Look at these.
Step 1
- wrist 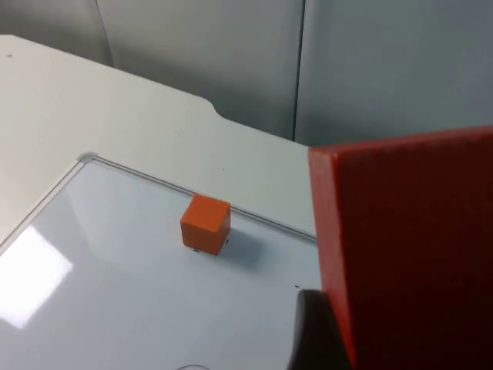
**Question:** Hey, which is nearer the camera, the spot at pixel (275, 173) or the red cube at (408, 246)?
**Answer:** red cube at (408, 246)

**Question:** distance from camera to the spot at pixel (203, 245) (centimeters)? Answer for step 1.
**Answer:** 59.6

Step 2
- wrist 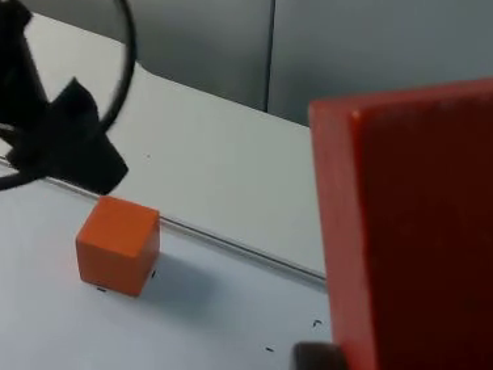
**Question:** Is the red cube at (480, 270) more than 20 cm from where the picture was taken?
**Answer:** no

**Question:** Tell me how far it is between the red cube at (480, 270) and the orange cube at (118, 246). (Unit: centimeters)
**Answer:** 50.1

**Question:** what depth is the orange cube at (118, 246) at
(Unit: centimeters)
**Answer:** 57.7

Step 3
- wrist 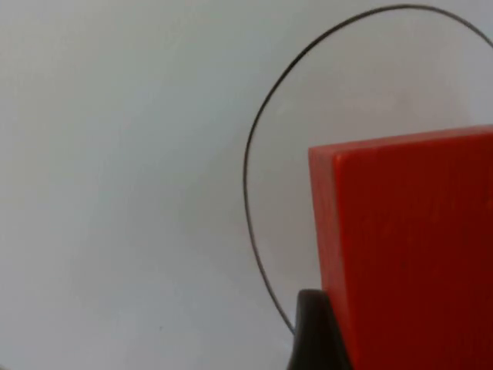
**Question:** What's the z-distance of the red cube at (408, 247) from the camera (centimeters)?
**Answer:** 8.4

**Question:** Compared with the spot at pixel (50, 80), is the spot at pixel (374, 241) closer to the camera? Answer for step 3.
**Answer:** yes

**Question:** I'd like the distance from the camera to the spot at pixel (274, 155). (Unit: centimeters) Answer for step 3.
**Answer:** 14.1

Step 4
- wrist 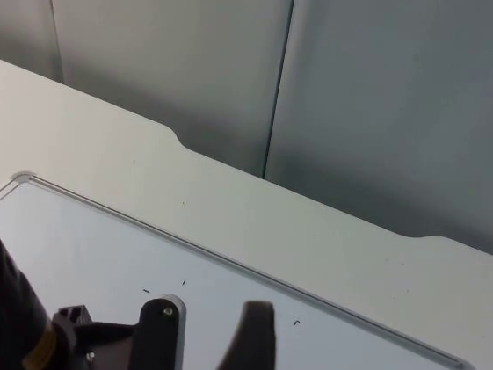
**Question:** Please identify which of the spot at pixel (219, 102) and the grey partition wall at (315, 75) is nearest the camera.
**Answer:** grey partition wall at (315, 75)

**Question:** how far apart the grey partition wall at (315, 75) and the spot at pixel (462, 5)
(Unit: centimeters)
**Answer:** 19.1

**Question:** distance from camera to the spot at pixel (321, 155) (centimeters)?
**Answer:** 75.6

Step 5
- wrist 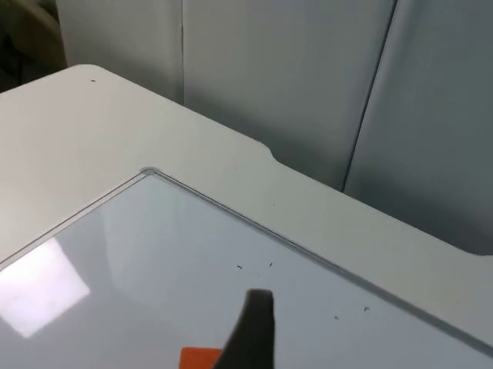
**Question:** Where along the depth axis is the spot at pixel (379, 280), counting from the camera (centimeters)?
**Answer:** 62.6

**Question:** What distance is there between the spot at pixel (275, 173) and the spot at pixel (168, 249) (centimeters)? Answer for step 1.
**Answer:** 20.0

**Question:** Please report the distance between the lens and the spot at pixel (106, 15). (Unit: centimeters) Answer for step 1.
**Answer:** 83.8

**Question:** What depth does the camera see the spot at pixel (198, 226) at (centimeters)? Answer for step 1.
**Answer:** 56.8

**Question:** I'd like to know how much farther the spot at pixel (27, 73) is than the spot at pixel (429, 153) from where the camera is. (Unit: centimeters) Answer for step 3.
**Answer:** 6.4

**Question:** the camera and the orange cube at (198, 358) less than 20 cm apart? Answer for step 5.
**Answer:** no

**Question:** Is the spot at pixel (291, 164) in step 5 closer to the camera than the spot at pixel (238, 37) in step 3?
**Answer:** no

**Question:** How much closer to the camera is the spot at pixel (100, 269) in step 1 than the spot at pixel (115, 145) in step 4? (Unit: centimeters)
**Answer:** 17.9

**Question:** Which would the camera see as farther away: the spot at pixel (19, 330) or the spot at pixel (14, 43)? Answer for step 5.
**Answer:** spot at pixel (14, 43)

